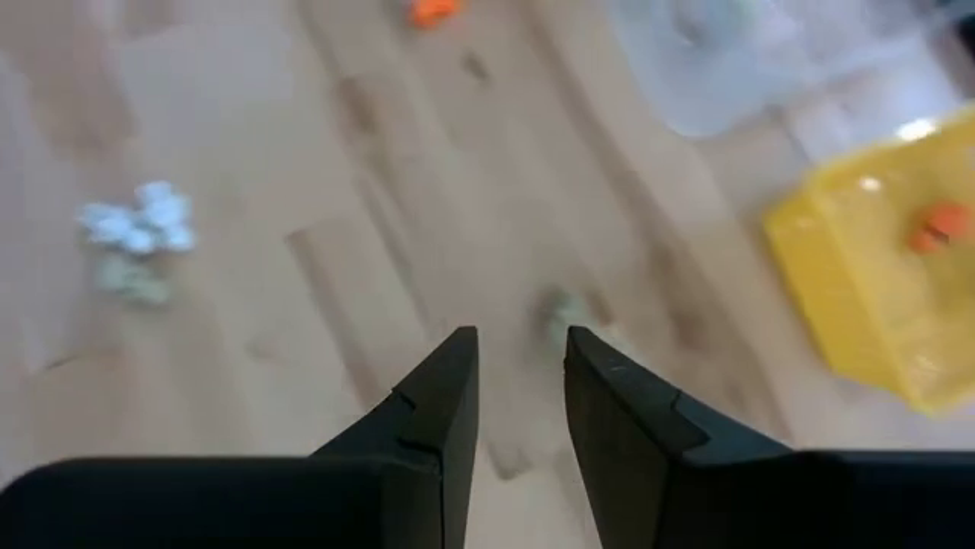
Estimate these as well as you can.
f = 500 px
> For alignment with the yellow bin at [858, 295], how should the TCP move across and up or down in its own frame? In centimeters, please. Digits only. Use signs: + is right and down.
[14.7, 2.7]
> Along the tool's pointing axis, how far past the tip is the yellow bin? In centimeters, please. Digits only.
9.5
